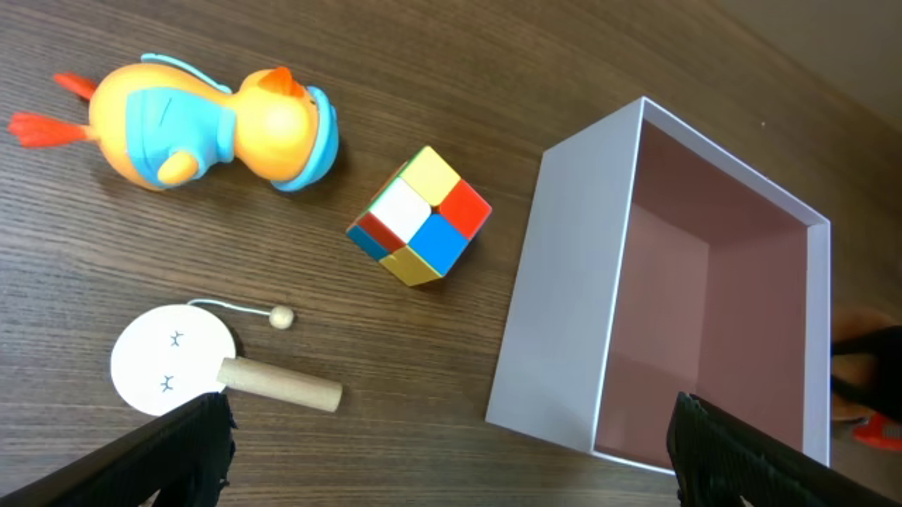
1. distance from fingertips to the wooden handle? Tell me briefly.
roughly 155 mm
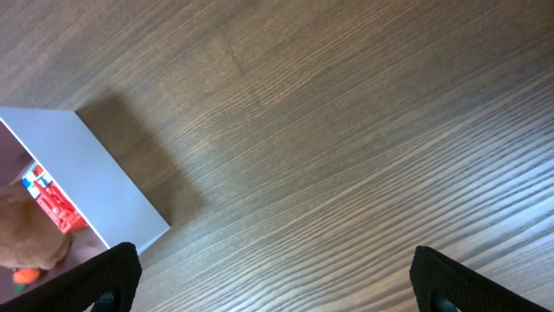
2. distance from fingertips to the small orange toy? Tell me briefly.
roughly 388 mm
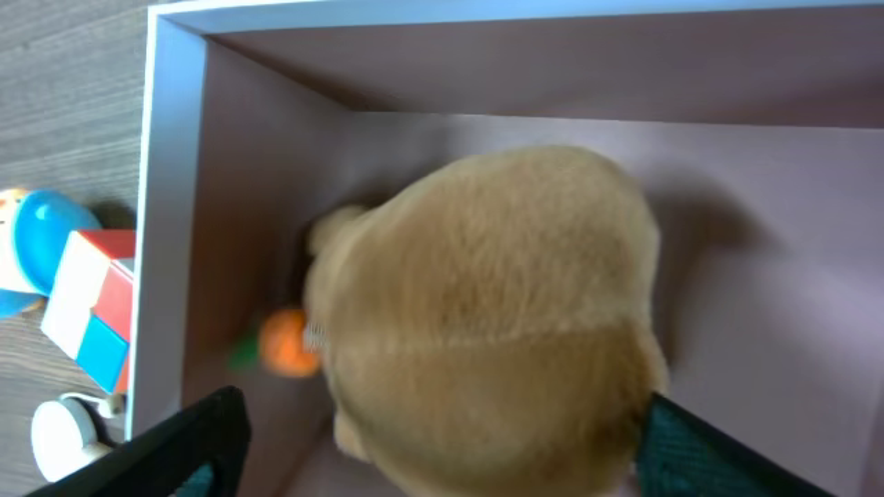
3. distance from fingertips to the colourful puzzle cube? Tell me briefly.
roughly 158 mm
